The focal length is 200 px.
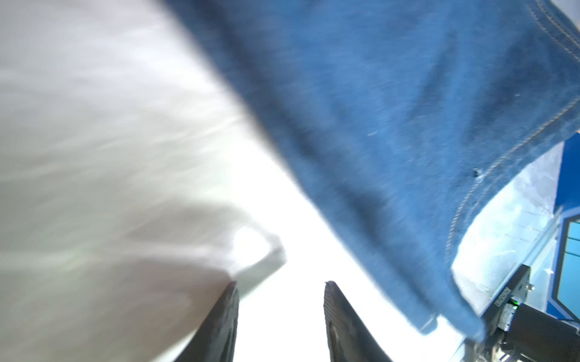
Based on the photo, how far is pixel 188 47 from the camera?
7.2cm

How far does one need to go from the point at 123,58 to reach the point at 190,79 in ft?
0.065

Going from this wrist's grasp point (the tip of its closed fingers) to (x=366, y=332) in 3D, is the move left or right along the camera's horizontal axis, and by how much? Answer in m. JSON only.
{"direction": "right", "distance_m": 0.028}

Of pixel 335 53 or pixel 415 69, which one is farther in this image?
pixel 415 69

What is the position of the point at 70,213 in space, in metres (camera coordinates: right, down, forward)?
(-0.070, 0.011, 0.066)

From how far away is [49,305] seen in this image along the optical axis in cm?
6.8

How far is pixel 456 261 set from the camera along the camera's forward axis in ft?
0.688

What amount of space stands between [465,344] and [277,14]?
406mm

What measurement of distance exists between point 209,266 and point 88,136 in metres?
0.063

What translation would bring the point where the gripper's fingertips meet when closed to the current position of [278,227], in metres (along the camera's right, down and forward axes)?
(-0.001, -0.026, 0.011)

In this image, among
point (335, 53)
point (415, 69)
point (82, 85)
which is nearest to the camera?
point (82, 85)

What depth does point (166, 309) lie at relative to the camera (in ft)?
0.280

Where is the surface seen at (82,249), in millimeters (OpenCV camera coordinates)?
(-69, 23, 69)

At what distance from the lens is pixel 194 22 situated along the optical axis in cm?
7.1

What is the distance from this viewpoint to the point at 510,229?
0.283 metres

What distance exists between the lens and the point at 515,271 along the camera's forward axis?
0.324m

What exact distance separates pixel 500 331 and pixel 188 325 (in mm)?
430

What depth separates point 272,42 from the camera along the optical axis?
0.075m

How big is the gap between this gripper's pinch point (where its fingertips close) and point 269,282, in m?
0.015

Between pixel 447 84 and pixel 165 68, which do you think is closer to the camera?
pixel 165 68

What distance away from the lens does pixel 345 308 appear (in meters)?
0.075

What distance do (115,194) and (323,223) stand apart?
9.6 centimetres

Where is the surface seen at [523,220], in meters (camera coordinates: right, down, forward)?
(0.362, 0.060, 0.306)

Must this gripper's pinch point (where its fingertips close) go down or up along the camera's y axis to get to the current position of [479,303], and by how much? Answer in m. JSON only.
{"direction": "down", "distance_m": 0.106}

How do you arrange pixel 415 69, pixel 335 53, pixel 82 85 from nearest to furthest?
pixel 82 85 → pixel 335 53 → pixel 415 69

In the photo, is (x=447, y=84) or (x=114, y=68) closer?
(x=114, y=68)

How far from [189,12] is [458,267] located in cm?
29.9
